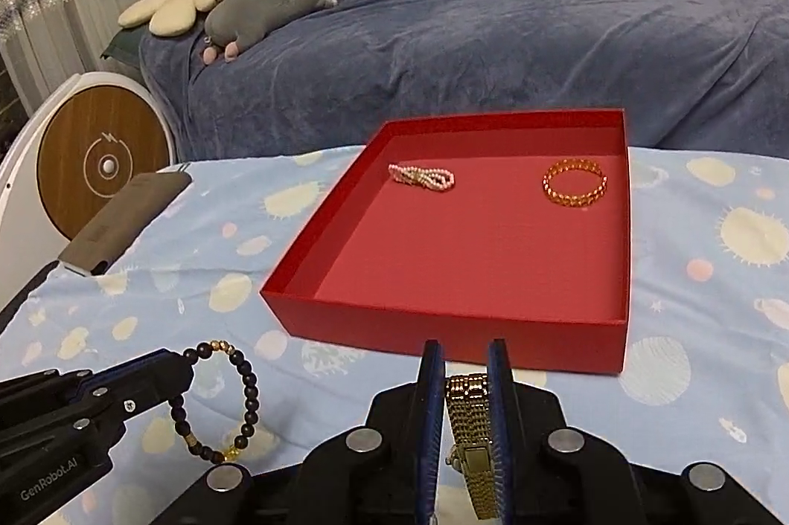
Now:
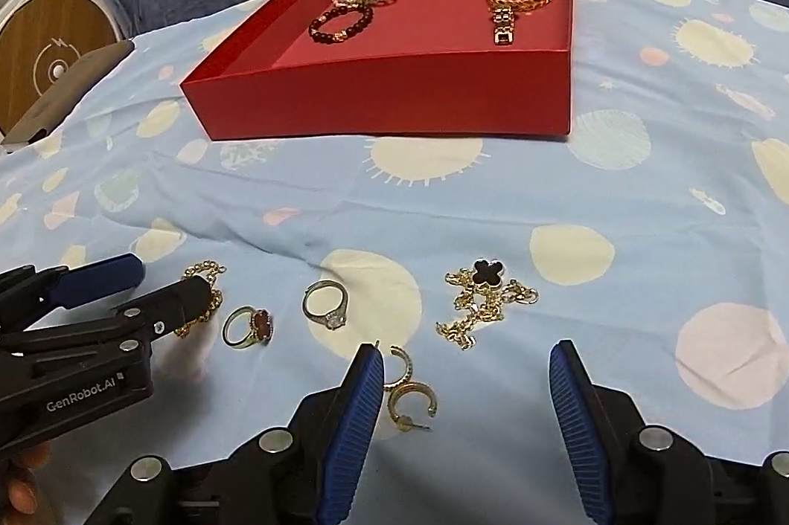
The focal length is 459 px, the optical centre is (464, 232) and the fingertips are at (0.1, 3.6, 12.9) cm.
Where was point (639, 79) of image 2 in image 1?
[685, 297]
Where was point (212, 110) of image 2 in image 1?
[289, 312]
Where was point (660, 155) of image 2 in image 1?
[698, 386]
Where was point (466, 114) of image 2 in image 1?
[532, 357]
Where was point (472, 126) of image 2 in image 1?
[537, 364]
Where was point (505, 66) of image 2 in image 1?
[569, 329]
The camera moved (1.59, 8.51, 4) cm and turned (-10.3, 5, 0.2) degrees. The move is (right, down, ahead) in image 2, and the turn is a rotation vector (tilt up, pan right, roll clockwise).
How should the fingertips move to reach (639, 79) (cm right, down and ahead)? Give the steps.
In image 1: (685, 297)
Lens distortion: too large to triangulate
Depth ≈ 25.8 cm
Right of the camera ≈ 10.9 cm
Down from the camera ≈ -9.5 cm
Offset = (right, down, depth) - fingertips = (10.9, -9.5, 25.8) - (0.1, 3.6, 12.9) = (10.8, -13.1, 12.9) cm
Would the fingertips close on that exact spot? no
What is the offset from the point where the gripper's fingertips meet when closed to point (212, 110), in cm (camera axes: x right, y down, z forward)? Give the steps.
In image 1: (289, 312)
Lens distortion: too large to triangulate
Depth ≈ 25.7 cm
Right of the camera ≈ -16.3 cm
Down from the camera ≈ -7.9 cm
Offset = (right, down, depth) - fingertips = (-16.3, -7.9, 25.7) - (0.1, 3.6, 12.9) = (-16.4, -11.5, 12.8) cm
Would the fingertips close on that exact spot? no
